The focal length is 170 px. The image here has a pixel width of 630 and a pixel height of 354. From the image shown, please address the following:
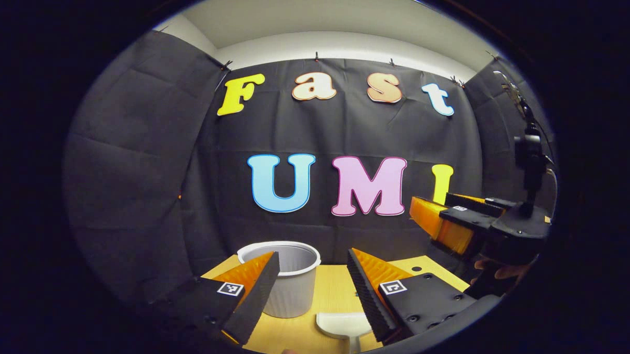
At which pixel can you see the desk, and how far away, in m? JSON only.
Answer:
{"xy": [331, 293], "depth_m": 0.474}

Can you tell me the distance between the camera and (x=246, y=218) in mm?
714

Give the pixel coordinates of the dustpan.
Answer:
(341,324)

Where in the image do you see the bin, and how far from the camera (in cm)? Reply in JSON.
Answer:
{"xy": [286, 283], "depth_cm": 30.7}

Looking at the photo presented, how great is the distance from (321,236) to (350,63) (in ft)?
3.40

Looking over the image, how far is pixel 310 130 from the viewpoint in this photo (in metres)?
0.70

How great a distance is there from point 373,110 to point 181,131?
943 millimetres

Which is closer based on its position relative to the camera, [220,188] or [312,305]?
[312,305]

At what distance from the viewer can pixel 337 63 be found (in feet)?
2.34

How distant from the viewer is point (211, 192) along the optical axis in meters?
0.75

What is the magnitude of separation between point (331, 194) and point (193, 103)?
0.90 meters

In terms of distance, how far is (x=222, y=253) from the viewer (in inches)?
29.99

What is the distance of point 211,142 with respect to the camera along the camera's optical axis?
0.77 meters

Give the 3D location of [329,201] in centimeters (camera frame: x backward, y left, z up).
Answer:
(-68.2, -6.1, -11.8)

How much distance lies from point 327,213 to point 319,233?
10.5 cm

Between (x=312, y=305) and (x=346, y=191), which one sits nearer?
(x=312, y=305)

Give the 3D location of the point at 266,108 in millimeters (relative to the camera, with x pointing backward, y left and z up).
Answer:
(-731, 234, 382)

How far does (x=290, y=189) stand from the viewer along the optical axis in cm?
69.1

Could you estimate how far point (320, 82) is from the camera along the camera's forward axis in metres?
0.71
